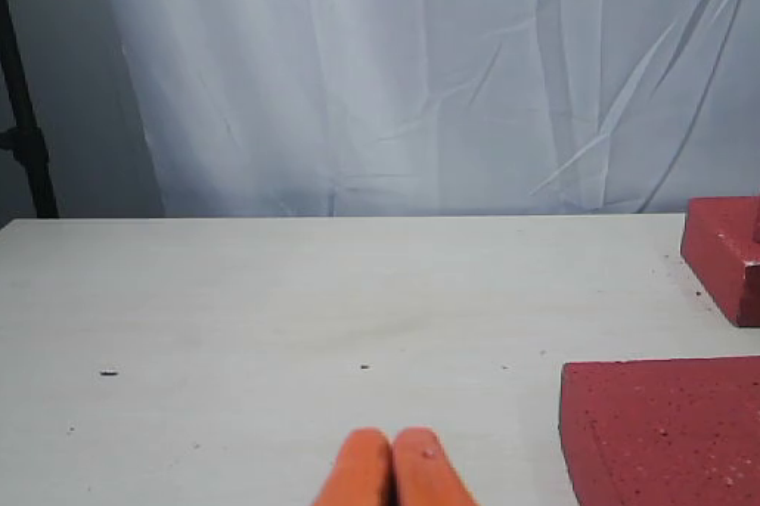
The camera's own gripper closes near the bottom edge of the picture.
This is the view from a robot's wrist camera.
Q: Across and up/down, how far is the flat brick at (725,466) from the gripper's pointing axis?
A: Move the gripper 145 mm to the right and 108 mm down.
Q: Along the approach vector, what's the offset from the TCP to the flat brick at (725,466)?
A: About 167 mm.
